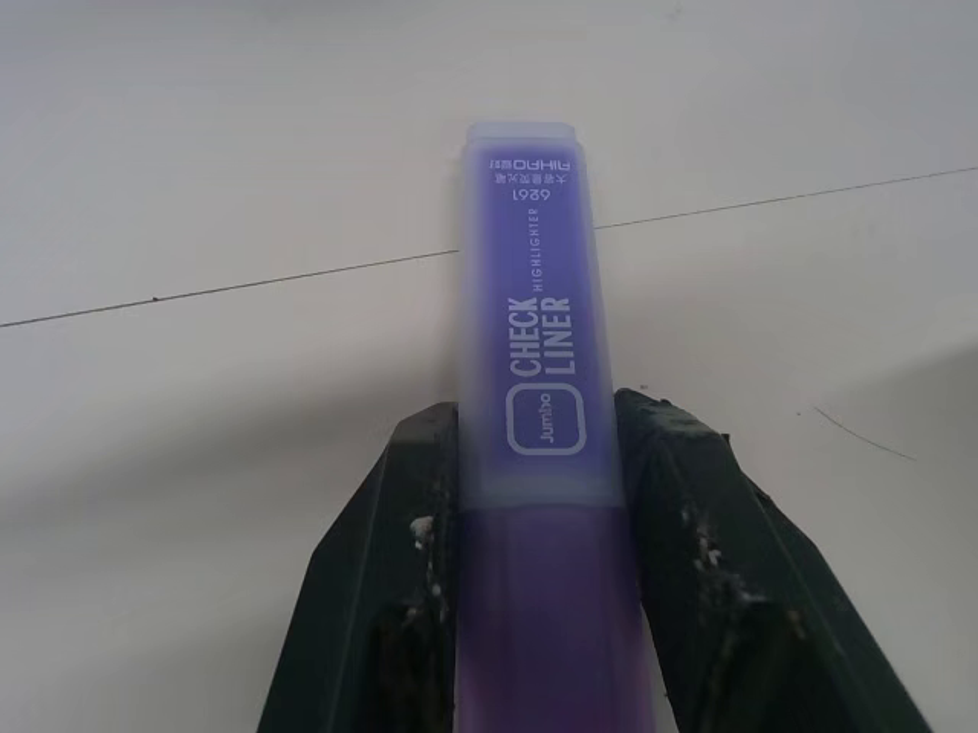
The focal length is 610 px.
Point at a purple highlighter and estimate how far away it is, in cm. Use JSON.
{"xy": [552, 640], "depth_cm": 7.9}
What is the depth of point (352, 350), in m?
0.117
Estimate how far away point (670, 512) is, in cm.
7.3
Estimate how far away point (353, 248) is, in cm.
12.9
